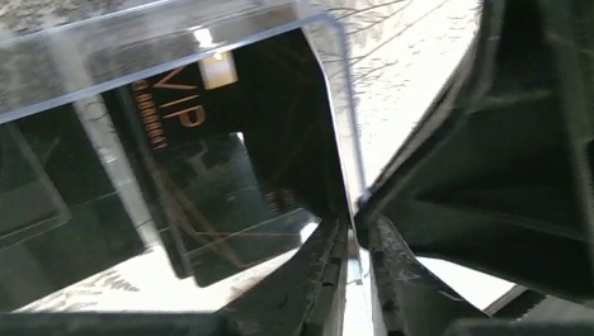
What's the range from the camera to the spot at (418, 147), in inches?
It's about 5.4 in away.
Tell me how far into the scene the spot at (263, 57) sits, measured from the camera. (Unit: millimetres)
About 163 mm.
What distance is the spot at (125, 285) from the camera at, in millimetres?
227 mm.
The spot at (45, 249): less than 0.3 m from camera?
Yes
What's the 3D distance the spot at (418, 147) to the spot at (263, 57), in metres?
The distance is about 0.055 m.
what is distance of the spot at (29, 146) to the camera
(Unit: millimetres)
About 178 mm from the camera.
